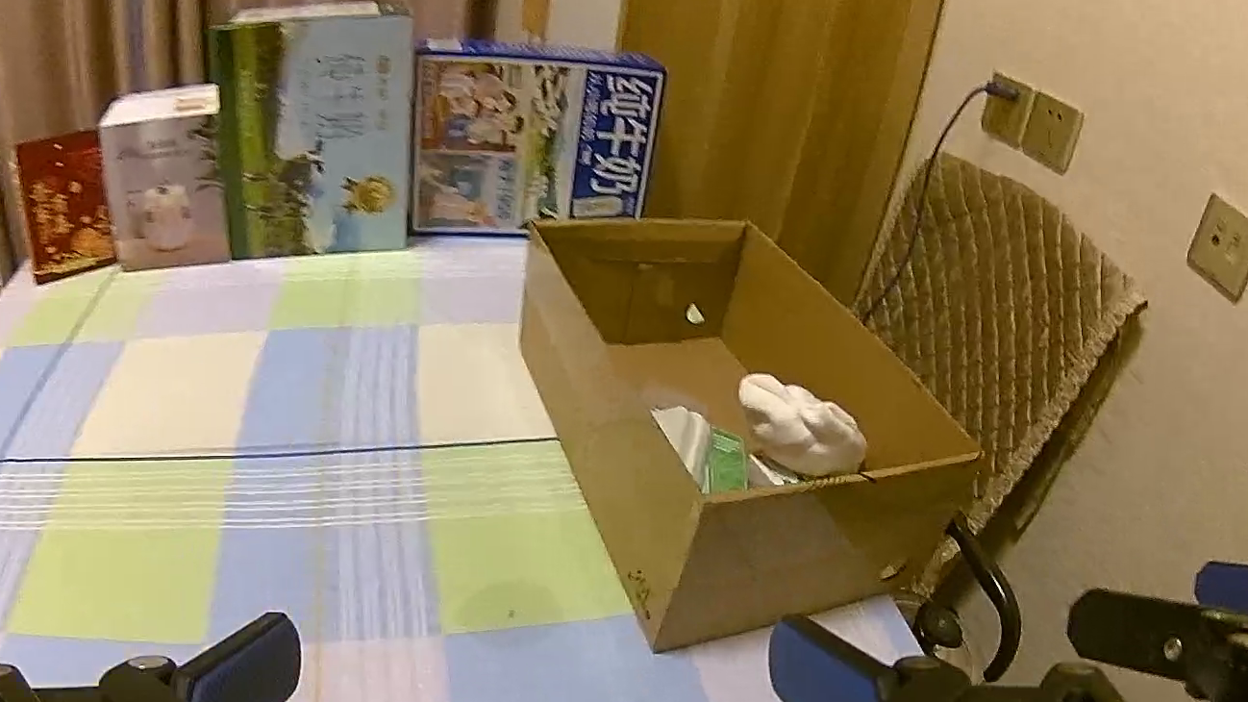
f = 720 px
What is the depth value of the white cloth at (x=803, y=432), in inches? The camera is 18.9 in from the white cloth at (x=803, y=432).
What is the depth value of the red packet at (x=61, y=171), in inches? The camera is 24.0 in from the red packet at (x=61, y=171).
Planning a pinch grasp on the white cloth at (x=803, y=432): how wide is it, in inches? My estimate is 2.1 in.
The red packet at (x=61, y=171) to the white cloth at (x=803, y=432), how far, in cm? Around 76.4 cm.
